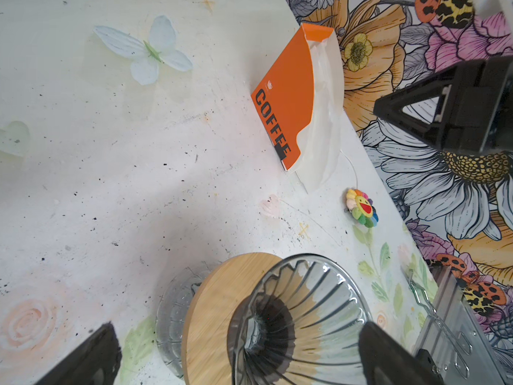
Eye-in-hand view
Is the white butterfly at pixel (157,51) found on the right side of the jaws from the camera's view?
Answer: No.
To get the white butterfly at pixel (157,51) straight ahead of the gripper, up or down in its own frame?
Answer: Go up.
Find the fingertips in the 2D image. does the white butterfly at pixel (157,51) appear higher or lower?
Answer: The white butterfly at pixel (157,51) is higher in the 2D image.
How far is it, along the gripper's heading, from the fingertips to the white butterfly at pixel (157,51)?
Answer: I'd say 31.8 cm.
